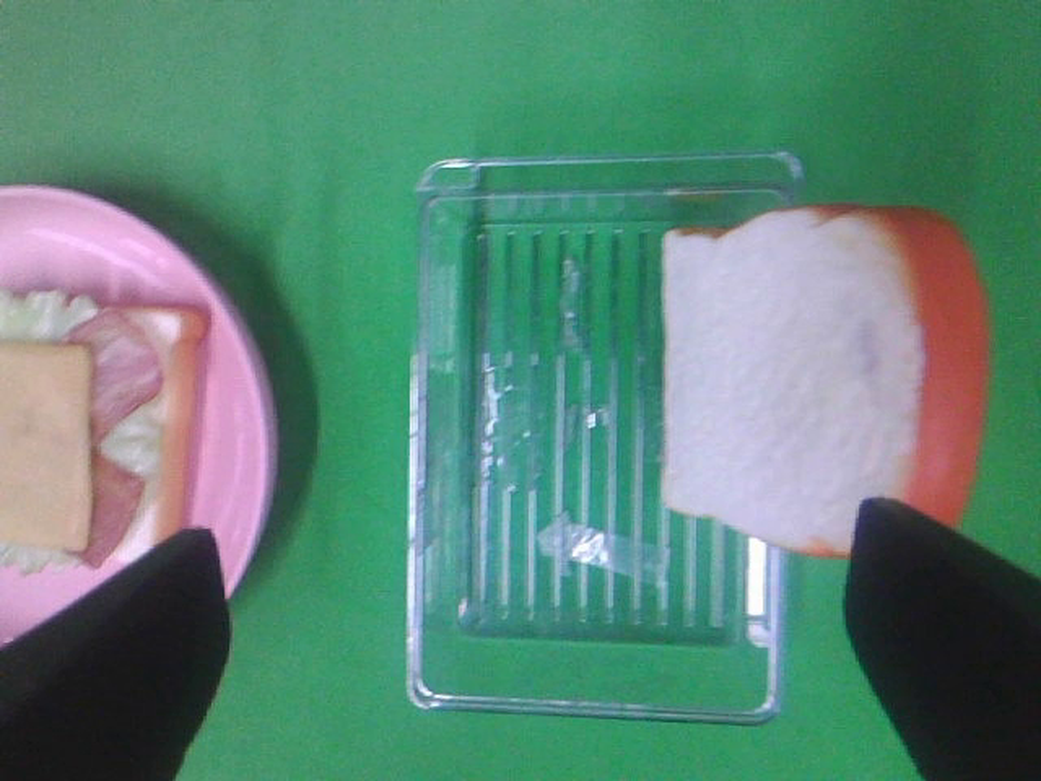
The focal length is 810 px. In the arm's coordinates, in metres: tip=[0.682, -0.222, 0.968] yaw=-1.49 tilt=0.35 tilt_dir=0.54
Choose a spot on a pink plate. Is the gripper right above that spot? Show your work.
Pink plate: at (67, 239)
Spot straight below the gripper: (591, 411)
Gap right in the image ≈ -0.223 m
Gap up in the image ≈ 0.069 m
Image right, in the arm's axes = (cos(yaw), sin(yaw)) = (cos(-1.49), sin(-1.49)) = (0.081, -0.997)
Image up, in the arm's axes = (-sin(yaw), cos(yaw)) = (0.997, 0.081)
Move = gap right · image right + gap up · image up = -0.223 · (0.081, -0.997) + 0.069 · (0.997, 0.081) = (0.051, 0.228) m
Target = tip + move = (0.682, -0.222) + (0.051, 0.228) = (0.733, 0.006) m
Distance to move = √(0.051² + 0.228²) = 0.234 m
Lined up (within 0.02 m)? 0.234 ≥ 0.02, so no
